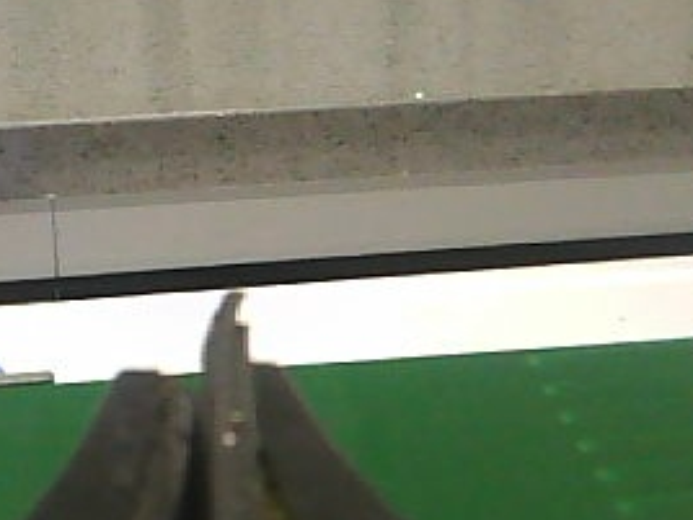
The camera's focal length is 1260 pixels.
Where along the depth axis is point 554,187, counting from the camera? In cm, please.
63.3 centimeters, roughly.
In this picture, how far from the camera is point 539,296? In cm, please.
62.8 centimeters from the camera.
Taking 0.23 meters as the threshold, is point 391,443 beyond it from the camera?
yes
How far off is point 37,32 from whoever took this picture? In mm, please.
I'd say 674 millimeters.
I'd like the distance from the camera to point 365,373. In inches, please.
It's about 17.5 inches away.
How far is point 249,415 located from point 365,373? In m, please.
Looks like 0.340 meters.
